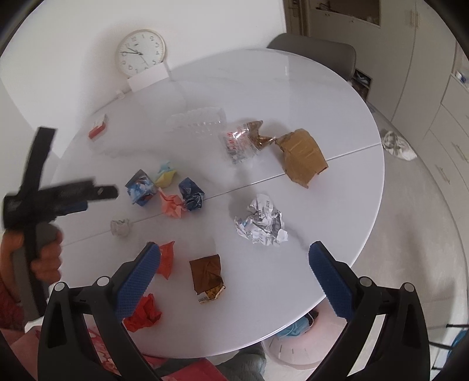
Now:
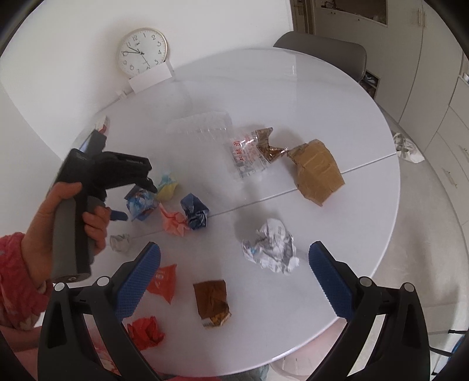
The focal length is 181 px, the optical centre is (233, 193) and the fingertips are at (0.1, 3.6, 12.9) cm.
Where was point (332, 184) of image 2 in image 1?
[316, 166]
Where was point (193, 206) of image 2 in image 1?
[190, 188]
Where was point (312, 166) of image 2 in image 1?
[297, 151]
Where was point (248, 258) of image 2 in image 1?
[240, 234]
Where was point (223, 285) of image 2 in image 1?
[218, 259]
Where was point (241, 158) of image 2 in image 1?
[234, 147]
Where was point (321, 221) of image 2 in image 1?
[308, 201]
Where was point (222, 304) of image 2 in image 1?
[216, 279]
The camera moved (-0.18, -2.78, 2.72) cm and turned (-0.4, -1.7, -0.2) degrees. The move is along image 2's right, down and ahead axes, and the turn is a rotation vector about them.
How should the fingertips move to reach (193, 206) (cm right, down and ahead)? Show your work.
Same point in image 1: (190, 188)
Lens distortion: small
With the camera's turn undone = (190, 188) rotated by (0.4, 1.7, 0.2) degrees = (196, 187)
Shift in y = 187 - 206 = -19 px
Pixels from centre = 187 - 193 = -6 px
Depth = (focal length * move down - pixels from centre * move ahead) / shift = (181 * (-2.78) - (-6) * 2.72) / (-19) = (-503.18 - (-16.32)) / (-19) = -486.86 / (-19) = 25.6 cm
Right of the camera = (x - centre x) * depth / focal length = (193 - 233) * 25.6 / 181 = -5.7 cm
Down from the camera = (y - centre y) * depth / focal length = (206 - 193) * 25.6 / 181 = 1.8 cm
From the fingertips = (right, down, depth) - fingertips = (-5.7, 1.8, 25.6) - (0.1, 3.6, 12.9) = (-5.8, -1.8, 12.7) cm
Between the fingers? no
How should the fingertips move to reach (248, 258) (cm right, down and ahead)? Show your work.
Same point in image 1: (240, 234)
Lens distortion: too large to triangulate
Depth by eye ≈ 21.9 cm
Right of the camera ≈ 1.9 cm
Down from the camera ≈ 8.2 cm
From the fingertips = (right, down, depth) - fingertips = (1.9, 8.2, 21.9) - (0.1, 3.6, 12.9) = (1.8, 4.6, 9.0) cm
Between the fingers? no
